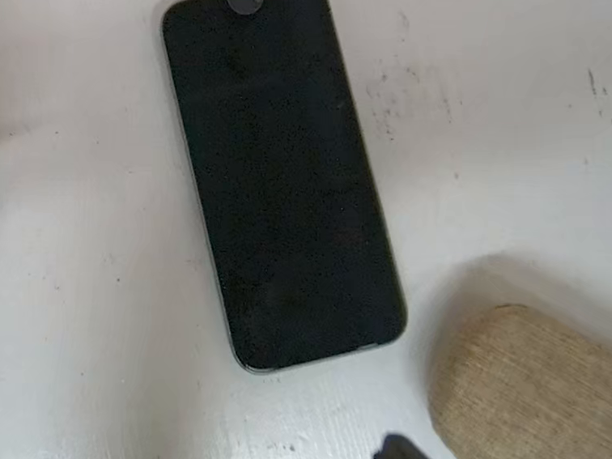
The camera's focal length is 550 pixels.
Along the camera's viewing axis, the spot at pixel (154, 370) is 22.1 centimetres out.
Measured from the camera, the farther of the spot at pixel (86, 70) and the spot at pixel (456, 48) is the spot at pixel (456, 48).
Going straight from the spot at pixel (456, 48) to the spot at pixel (329, 39) covers 5.7 centimetres.
The range from the camera to the spot at pixel (329, 39) is 22.9 centimetres.
In this image, the depth of the spot at pixel (114, 311) is roughly 21.7 centimetres.
The estimated depth of the spot at pixel (28, 58) from the camera is 20.6 centimetres.
